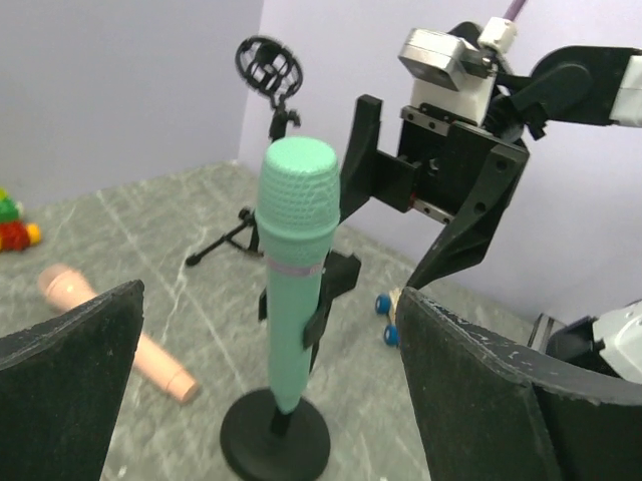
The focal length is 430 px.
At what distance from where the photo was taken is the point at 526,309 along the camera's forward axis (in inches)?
30.73

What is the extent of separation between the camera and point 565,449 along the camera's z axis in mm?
63

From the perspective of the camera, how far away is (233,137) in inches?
38.32

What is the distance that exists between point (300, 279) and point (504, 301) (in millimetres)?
651

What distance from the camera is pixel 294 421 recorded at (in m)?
0.43

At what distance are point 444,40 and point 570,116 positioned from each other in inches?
5.45

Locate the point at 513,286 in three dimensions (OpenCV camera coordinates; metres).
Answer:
(0.333, 0.080, 0.780)

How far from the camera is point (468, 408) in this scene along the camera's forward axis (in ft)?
0.31

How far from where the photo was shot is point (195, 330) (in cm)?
52.2

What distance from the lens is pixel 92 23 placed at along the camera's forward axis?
0.60 metres

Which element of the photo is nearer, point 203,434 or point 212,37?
point 203,434

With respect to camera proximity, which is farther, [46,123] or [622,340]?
[46,123]

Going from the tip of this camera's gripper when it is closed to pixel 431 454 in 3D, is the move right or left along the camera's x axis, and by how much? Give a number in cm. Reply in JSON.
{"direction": "right", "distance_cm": 4.7}

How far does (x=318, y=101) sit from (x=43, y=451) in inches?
33.29

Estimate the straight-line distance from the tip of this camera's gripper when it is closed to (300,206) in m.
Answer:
0.07

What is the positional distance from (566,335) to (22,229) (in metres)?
0.67

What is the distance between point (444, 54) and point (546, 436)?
0.28m

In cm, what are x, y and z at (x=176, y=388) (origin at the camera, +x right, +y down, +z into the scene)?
(-14.5, 14.8, 42.2)

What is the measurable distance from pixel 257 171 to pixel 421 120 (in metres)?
0.69

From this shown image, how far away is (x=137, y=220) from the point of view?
2.258 feet

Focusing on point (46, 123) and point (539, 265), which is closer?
point (46, 123)

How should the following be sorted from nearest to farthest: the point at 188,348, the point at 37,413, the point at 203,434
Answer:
the point at 37,413 < the point at 203,434 < the point at 188,348

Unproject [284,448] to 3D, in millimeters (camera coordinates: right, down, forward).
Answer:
(-35, 198, 407)

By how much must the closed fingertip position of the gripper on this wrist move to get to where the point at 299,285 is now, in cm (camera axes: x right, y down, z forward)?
(0.5, 0.7, 10.2)

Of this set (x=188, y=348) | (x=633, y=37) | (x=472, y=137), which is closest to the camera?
(x=472, y=137)

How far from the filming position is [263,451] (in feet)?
1.31

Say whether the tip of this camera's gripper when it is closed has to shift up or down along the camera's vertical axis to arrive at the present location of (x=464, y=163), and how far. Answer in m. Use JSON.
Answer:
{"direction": "up", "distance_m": 0.077}
